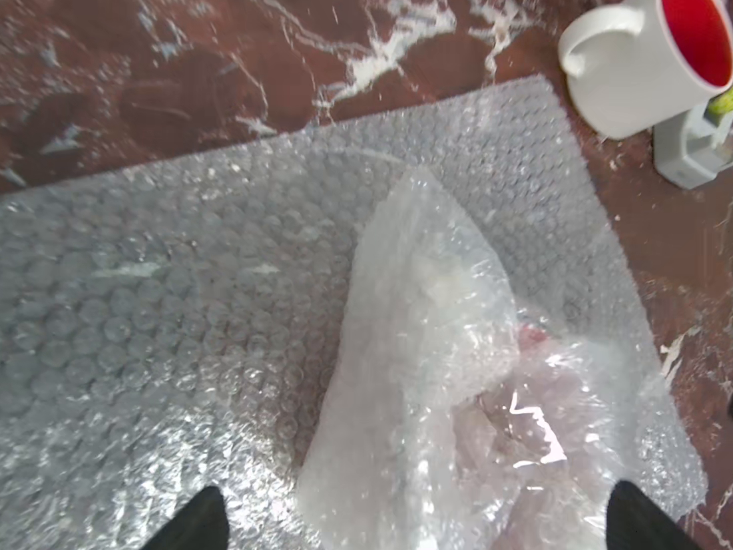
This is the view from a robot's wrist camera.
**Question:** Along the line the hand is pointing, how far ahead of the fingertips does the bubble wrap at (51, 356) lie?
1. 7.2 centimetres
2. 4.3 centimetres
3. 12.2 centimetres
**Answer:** 1.

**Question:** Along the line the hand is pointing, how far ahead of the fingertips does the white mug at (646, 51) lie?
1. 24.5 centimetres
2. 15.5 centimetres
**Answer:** 1.

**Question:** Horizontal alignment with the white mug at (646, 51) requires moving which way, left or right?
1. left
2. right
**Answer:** 2.

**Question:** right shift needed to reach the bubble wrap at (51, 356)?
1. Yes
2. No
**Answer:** 2.

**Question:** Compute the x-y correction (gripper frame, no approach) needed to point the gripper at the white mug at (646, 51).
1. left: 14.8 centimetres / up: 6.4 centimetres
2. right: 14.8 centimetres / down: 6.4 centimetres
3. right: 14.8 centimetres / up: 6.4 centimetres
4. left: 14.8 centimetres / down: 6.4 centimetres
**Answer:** 3.

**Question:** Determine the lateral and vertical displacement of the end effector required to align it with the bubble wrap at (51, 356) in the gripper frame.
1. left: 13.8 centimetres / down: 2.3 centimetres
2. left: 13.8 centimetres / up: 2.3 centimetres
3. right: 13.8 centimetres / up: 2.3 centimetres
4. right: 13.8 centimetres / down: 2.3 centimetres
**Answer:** 1.

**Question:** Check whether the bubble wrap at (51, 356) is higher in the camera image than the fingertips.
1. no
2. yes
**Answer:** 2.

